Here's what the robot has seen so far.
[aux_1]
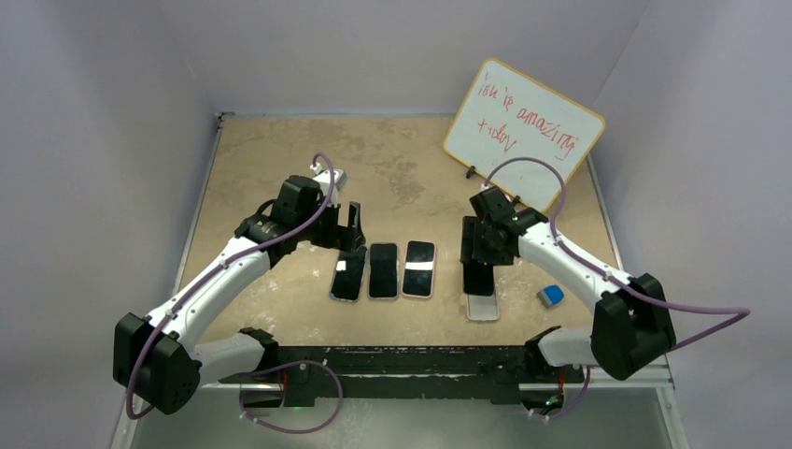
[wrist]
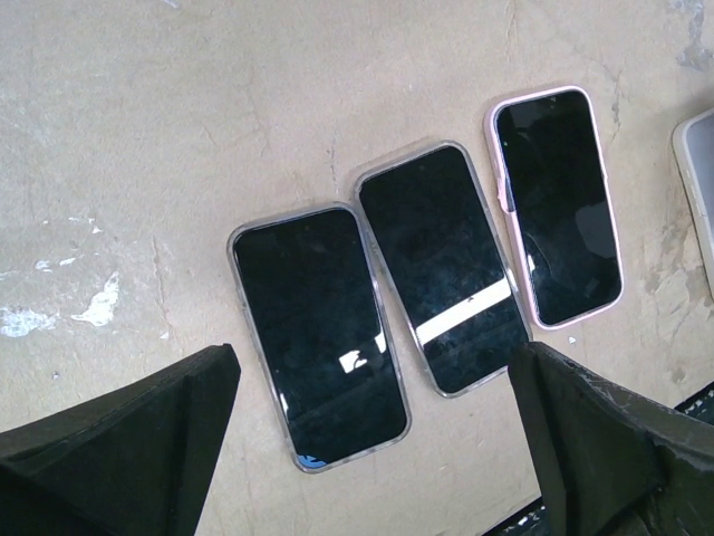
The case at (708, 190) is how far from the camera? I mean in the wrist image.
~339mm
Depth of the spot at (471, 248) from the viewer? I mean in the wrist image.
~291mm
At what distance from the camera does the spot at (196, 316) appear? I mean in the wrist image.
~270mm
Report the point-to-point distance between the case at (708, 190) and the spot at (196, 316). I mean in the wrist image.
~371mm
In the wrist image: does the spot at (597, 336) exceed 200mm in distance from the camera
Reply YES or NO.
YES
